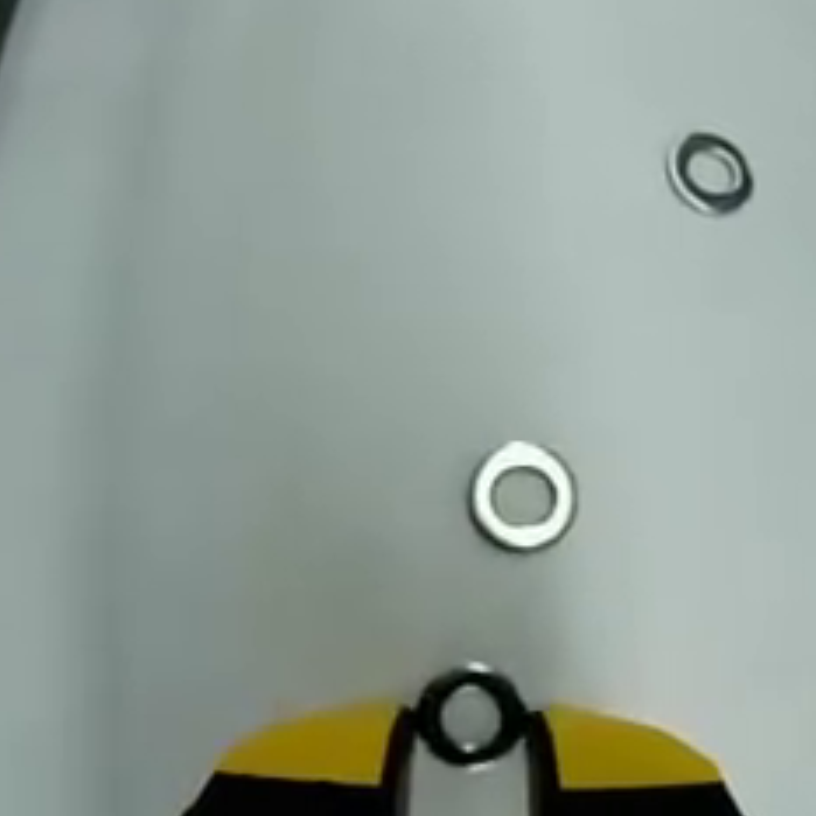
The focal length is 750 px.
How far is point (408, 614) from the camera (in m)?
0.128
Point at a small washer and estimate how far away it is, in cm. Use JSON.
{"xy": [474, 674], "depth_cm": 12.5}
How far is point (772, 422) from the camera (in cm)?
13.5
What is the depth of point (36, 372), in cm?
14.0
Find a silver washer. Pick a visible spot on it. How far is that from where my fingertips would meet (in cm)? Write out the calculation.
Where the fingertips would meet: pixel (455, 731), depth ≈ 12.5 cm
Silver washer: pixel (523, 460), depth ≈ 13.4 cm
Forward = object depth - fingertip depth = 13.4 - 12.5 = 0.9 cm
Right of the fingertips ≈ 1.2 cm
Down from the fingertips ≈ -4.9 cm
Total distance = √(forward² + right² + down²) = √(0.9² + 1.2² + (-4.9)²) = 5.1 cm
